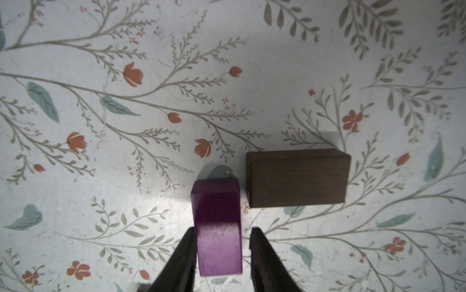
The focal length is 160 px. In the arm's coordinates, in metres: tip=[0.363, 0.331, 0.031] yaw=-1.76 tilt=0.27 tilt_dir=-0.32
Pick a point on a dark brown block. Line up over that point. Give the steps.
Dark brown block: at (297, 177)
Going straight down, the gripper lands at: (227, 228)
Error right in the image ≈ 0.041 m
Error up in the image ≈ 0.031 m
Image right, in the arm's axes = (cos(yaw), sin(yaw)) = (cos(-1.76), sin(-1.76)) = (-0.188, -0.982)
Image up, in the arm's axes = (-sin(yaw), cos(yaw)) = (0.982, -0.188)
Move = error right × image right + error up × image up = 0.041 × (-0.188, -0.982) + 0.031 × (0.982, -0.188) = (0.023, -0.046) m
New position = tip + move = (0.363, 0.331) + (0.023, -0.046) = (0.386, 0.285) m
Distance to move = √(0.023² + (-0.046)²) = 0.051 m
Lined up to begin with (within 0.02 m)? 0.051 ≥ 0.02, so no
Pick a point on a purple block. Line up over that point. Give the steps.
Purple block: at (213, 202)
Going straight down, the gripper lands at: (227, 228)
Error right in the image ≈ -0.008 m
Error up in the image ≈ 0.018 m
Image right, in the arm's axes = (cos(yaw), sin(yaw)) = (cos(-1.76), sin(-1.76)) = (-0.188, -0.982)
Image up, in the arm's axes = (-sin(yaw), cos(yaw)) = (0.982, -0.188)
Move = error right × image right + error up × image up = -0.008 × (-0.188, -0.982) + 0.018 × (0.982, -0.188) = (0.019, 0.004) m
New position = tip + move = (0.363, 0.331) + (0.019, 0.004) = (0.382, 0.335) m
Distance to move = √(0.019² + 0.004²) = 0.019 m
Lined up to begin with (within 0.02 m)? 0.019 < 0.02, so yes
